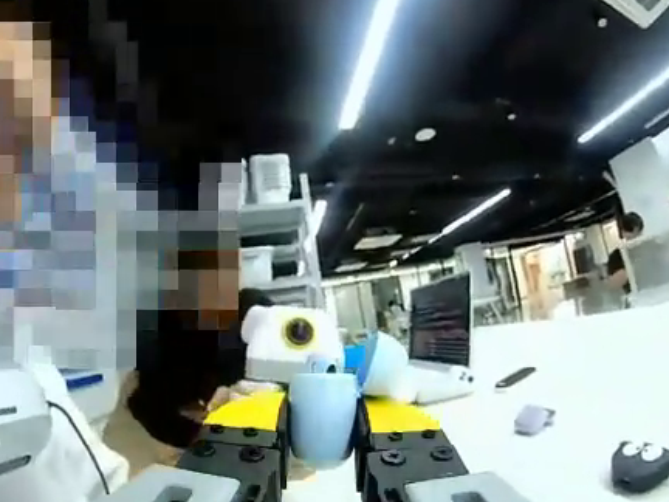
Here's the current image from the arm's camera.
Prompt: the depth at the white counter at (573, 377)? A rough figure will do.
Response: 46 centimetres

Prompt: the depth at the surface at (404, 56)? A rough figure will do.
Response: 217 centimetres

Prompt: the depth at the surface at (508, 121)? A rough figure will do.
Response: 300 centimetres

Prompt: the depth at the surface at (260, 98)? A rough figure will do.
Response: 251 centimetres

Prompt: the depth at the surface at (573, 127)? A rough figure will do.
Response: 303 centimetres

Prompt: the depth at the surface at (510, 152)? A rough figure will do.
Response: 364 centimetres

